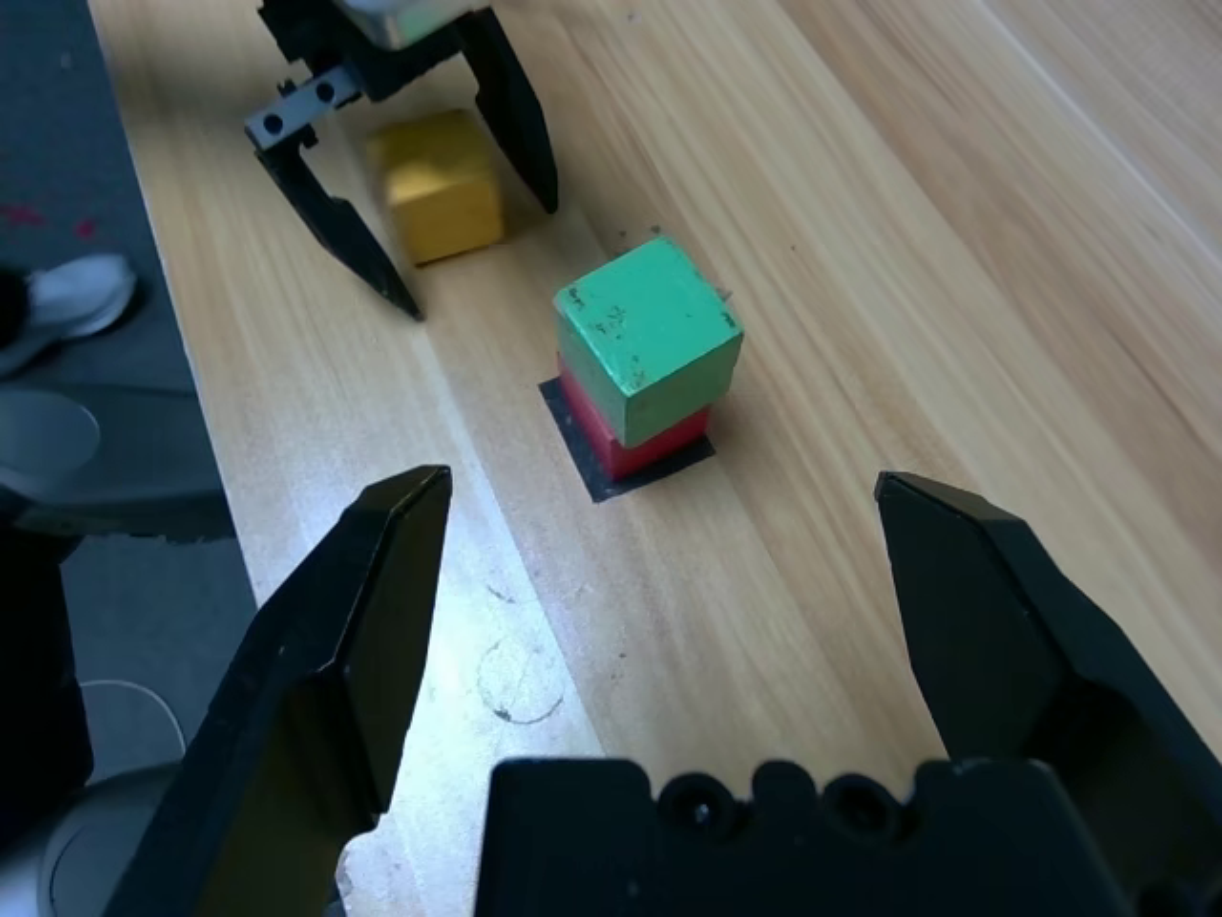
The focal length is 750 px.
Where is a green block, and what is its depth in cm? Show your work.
Pixel: (646, 337)
Opposite edges: (603, 266), (694, 412)
Apparent size = sqrt((694 - 603)^2 + (412 - 266)^2) = 172 px
Real size ≈ 5.3 cm
Depth = focal length * real size / apparent size = 750 * 5.3 / 172 = 23.1 cm
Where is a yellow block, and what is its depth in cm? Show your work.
Pixel: (436, 184)
Opposite edges: (419, 117), (460, 252)
Apparent size = sqrt((460 - 419)^2 + (252 - 117)^2) = 141 px
Real size ≈ 5.3 cm
Depth = focal length * real size / apparent size = 750 * 5.3 / 141 = 28.2 cm
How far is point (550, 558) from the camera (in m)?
0.265
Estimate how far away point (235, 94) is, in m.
0.352
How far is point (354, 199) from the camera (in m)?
0.326
